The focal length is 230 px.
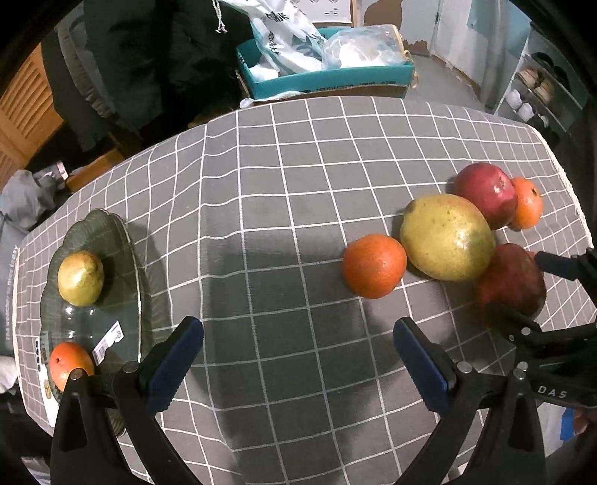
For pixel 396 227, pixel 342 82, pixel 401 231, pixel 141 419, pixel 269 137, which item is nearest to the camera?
pixel 141 419

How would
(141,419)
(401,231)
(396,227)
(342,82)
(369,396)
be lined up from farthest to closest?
(342,82) > (396,227) > (401,231) > (369,396) > (141,419)

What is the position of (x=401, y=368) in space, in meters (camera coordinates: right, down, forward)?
(0.081, 0.090, 0.148)

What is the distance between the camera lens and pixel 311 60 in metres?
0.350

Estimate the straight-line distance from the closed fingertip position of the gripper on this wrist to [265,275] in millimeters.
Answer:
48

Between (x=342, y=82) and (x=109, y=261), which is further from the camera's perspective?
(x=342, y=82)

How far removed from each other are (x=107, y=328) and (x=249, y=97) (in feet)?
1.460

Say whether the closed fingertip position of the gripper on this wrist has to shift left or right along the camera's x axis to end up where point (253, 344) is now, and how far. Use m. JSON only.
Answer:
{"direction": "left", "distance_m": 0.030}

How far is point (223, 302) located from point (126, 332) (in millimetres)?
133

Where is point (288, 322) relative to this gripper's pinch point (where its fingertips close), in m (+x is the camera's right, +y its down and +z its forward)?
(-0.006, 0.016, 0.028)

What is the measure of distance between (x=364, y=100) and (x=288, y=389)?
306 mm

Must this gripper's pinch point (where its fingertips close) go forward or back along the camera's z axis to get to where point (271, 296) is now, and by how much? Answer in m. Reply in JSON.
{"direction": "forward", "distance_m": 0.033}

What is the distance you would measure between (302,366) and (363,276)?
0.076 metres

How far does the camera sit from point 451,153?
22.0 centimetres

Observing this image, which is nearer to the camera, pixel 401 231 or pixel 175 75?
pixel 401 231

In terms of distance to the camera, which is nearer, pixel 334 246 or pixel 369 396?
pixel 369 396

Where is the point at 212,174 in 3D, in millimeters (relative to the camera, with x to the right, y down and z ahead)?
(-81, -75, 201)

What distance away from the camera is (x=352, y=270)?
0.145 metres

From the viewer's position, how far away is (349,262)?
0.147m

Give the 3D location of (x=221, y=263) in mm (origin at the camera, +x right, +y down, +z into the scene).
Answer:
(-57, 9, 169)

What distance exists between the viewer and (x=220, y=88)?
0.493 meters

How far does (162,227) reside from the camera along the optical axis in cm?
20.1

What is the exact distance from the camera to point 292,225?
188 mm

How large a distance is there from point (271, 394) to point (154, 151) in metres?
0.296

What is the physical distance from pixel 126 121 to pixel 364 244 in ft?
1.774

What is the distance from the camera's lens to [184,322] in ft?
0.300

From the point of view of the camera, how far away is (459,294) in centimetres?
16.9
